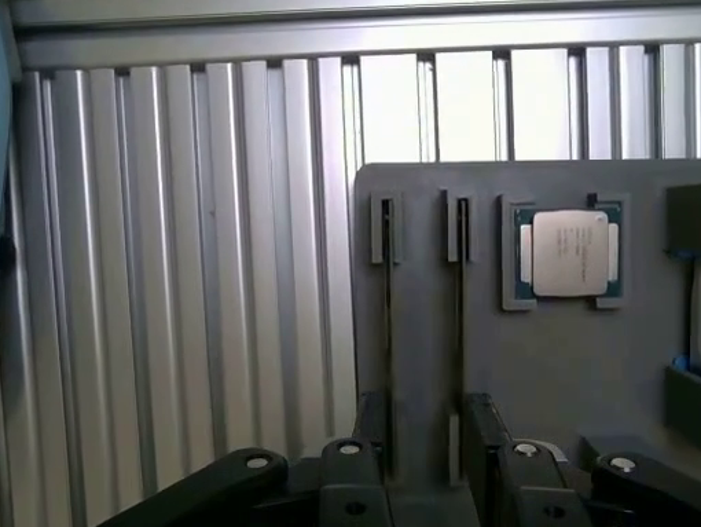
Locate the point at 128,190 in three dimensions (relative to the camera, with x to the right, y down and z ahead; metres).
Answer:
(-0.119, -0.039, 0.295)

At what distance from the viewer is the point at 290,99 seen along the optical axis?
287 millimetres

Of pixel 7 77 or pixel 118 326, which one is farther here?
pixel 118 326

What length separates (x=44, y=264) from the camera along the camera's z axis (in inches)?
11.77

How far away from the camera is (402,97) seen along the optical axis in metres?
0.283

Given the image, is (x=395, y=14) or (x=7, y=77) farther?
(x=395, y=14)

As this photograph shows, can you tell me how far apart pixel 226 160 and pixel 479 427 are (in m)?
0.212

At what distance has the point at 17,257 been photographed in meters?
0.298

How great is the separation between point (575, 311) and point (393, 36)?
173mm

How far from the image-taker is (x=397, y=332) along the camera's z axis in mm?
281

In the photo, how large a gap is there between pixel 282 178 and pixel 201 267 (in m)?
0.065

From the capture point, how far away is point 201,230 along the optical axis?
29.5 centimetres

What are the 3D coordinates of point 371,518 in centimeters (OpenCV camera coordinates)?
(0.3, 3.9, 8.3)

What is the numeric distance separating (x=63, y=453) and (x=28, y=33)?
227 millimetres

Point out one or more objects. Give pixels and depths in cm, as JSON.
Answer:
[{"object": "grey holder", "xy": [561, 387], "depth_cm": 27.8}, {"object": "processor chip", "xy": [564, 252], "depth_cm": 26.0}]

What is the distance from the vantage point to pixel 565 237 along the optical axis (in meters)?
0.260

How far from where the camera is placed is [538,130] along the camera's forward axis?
11.00 inches
